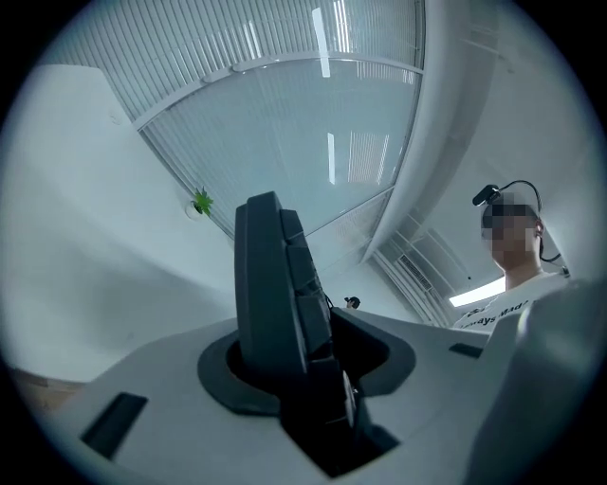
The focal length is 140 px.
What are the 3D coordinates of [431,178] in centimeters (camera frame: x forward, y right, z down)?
(163.3, 191.4, -92.8)

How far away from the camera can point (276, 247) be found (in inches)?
3.08

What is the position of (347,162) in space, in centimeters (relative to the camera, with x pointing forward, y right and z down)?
(80.7, 27.2, -48.5)

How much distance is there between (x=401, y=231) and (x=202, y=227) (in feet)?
10.645

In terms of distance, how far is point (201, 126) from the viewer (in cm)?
35.3

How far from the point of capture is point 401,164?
1064 mm

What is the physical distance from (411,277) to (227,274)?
3099mm

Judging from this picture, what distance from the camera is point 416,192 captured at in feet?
5.726

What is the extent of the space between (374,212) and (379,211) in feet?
0.455

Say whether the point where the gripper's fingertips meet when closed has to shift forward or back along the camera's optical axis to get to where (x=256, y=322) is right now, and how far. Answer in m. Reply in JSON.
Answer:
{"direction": "back", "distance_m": 0.052}

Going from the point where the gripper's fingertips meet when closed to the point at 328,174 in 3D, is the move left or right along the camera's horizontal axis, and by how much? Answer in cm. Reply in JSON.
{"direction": "right", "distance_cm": 14.2}

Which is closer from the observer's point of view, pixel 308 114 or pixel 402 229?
pixel 308 114

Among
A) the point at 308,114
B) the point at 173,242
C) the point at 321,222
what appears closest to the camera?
the point at 173,242

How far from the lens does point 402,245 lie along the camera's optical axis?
271.8cm

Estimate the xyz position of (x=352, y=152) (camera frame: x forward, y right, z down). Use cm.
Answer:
(76.2, 29.3, -53.4)

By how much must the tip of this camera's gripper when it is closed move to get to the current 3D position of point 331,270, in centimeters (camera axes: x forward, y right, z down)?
(225.3, 45.9, 46.4)

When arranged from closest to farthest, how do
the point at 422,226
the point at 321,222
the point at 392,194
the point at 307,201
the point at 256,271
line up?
the point at 256,271
the point at 307,201
the point at 321,222
the point at 392,194
the point at 422,226

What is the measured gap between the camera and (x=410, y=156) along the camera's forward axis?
39.67 inches

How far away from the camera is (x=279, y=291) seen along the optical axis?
0.216 feet

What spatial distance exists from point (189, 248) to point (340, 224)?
3.986 ft

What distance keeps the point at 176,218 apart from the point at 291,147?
0.546m

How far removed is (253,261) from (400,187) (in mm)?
1780

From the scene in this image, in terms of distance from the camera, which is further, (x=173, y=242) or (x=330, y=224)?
(x=330, y=224)

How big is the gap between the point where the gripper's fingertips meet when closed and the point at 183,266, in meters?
0.377

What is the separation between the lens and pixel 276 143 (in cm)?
54.3

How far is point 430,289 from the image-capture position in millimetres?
2096
